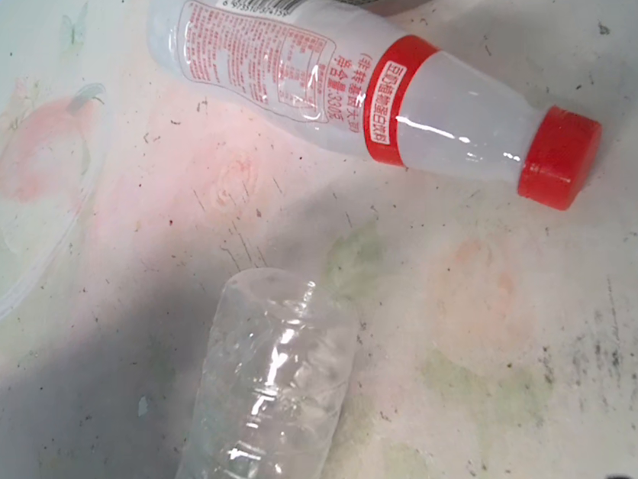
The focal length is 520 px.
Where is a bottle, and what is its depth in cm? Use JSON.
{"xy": [283, 331], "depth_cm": 21.4}
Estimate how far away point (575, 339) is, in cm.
18.3
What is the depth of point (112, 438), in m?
0.330
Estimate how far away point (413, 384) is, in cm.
21.5
